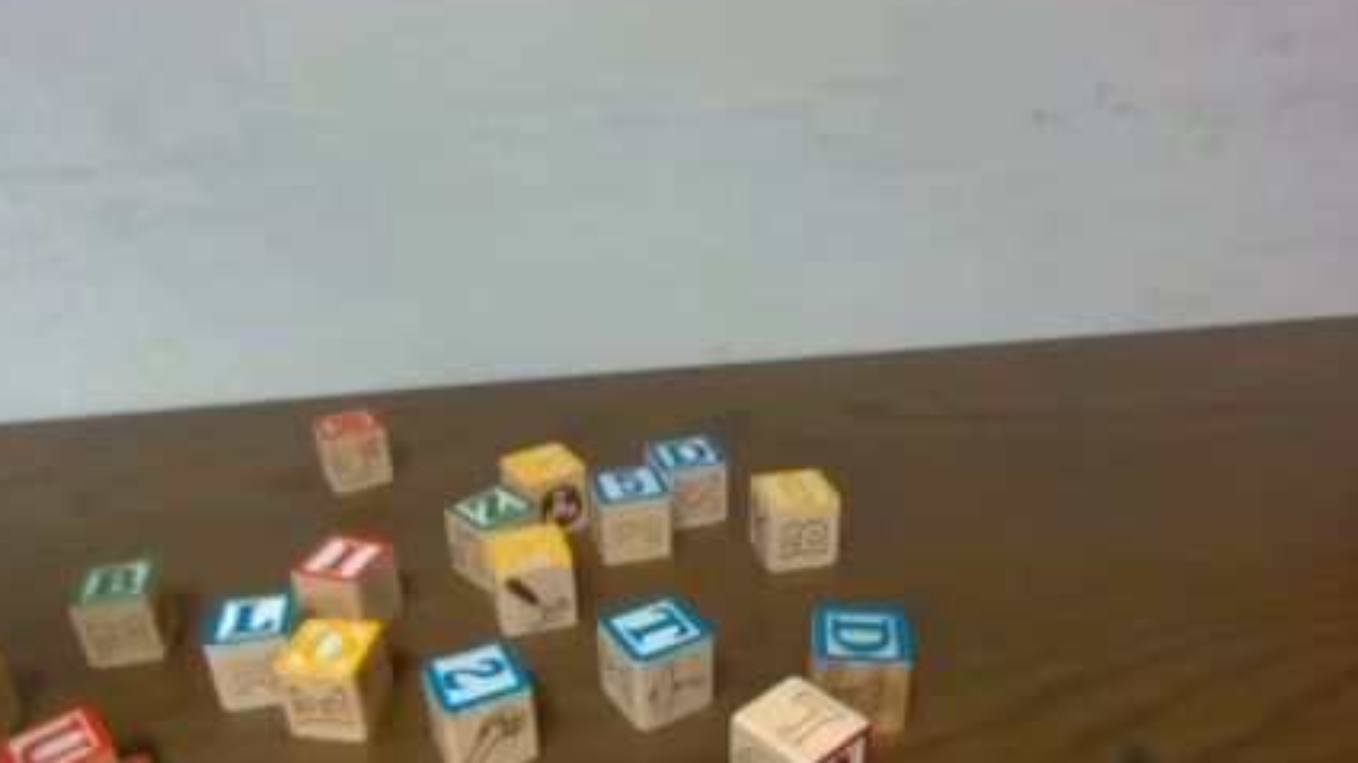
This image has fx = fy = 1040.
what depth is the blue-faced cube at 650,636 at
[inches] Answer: 13.8 in
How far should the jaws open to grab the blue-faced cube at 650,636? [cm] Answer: 3.7 cm
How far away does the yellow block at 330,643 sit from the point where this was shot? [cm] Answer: 35.4 cm
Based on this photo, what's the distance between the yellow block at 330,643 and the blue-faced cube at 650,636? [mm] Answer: 109 mm
